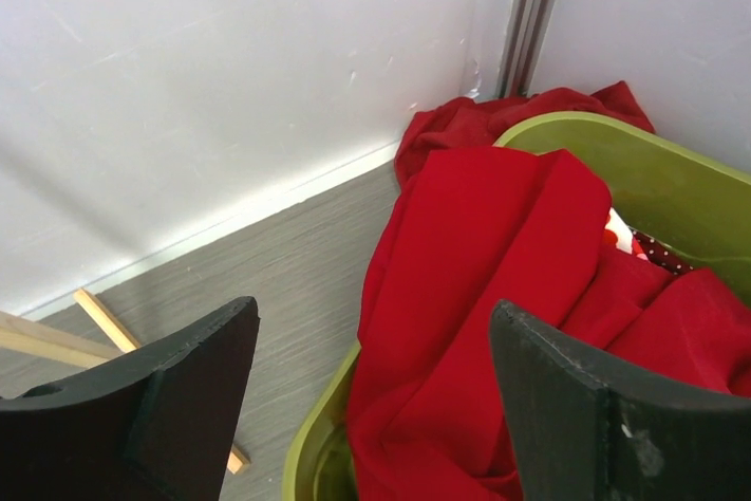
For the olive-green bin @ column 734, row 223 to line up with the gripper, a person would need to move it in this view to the left.
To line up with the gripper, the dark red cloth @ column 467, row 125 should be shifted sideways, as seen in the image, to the left.
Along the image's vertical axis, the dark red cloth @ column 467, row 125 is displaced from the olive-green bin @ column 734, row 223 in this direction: up.
